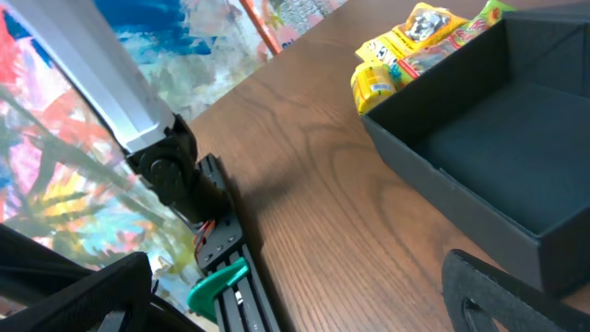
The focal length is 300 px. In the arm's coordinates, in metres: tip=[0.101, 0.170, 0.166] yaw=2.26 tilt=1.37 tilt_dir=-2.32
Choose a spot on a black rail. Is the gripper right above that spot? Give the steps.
Black rail: pixel (254, 297)
Going straight down, the gripper lands: below the image
Gap right in the image ≈ -0.144 m
Gap up in the image ≈ 0.102 m
Image right, in the arm's axes = (cos(yaw), sin(yaw)) = (cos(2.26), sin(2.26)) = (-0.636, 0.772)
Image up, in the arm's axes = (-sin(yaw), cos(yaw)) = (-0.772, -0.636)
Move = gap right × image right + gap up × image up = -0.144 × (-0.636, 0.772) + 0.102 × (-0.772, -0.636) = (0.013, -0.176) m
Goal = tip + move = (0.101, 0.170) + (0.013, -0.176) = (0.114, -0.006) m
Distance to move = √(0.013² + (-0.176)²) = 0.176 m
Lined up (within 0.02 m)? 0.176 ≥ 0.02, so no
